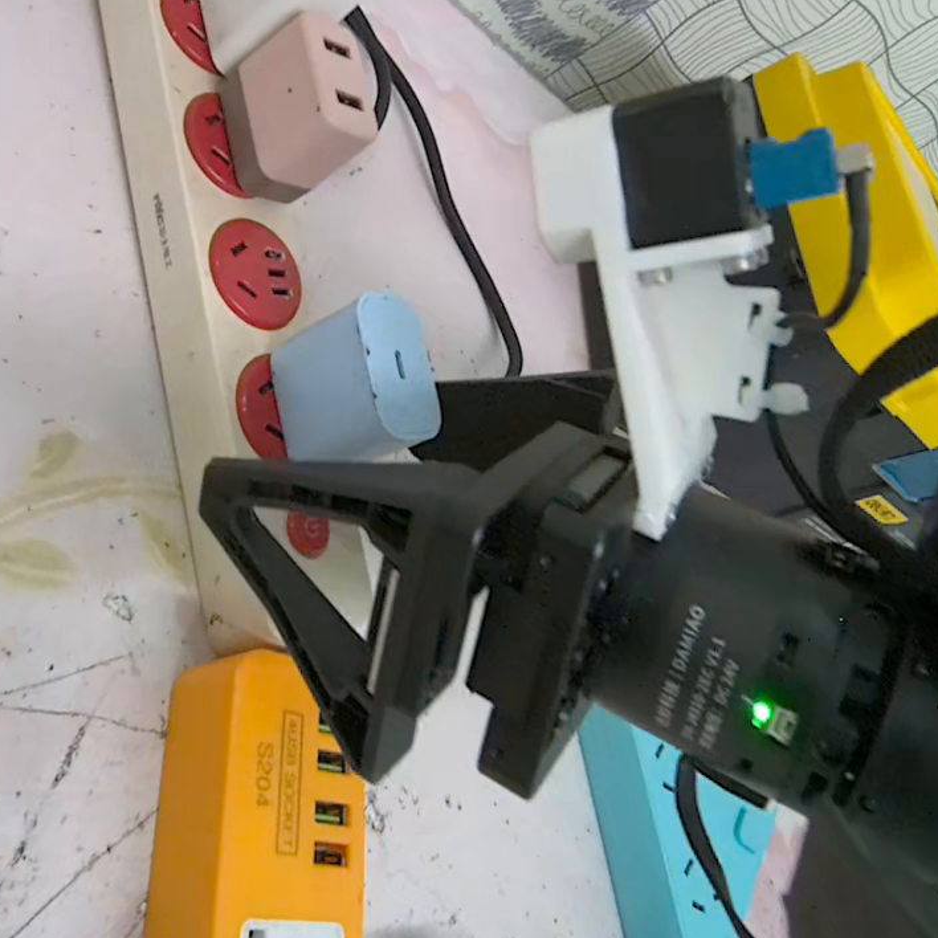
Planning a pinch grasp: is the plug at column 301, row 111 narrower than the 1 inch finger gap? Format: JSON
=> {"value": false}
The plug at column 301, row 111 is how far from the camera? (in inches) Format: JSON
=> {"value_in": 10.8}
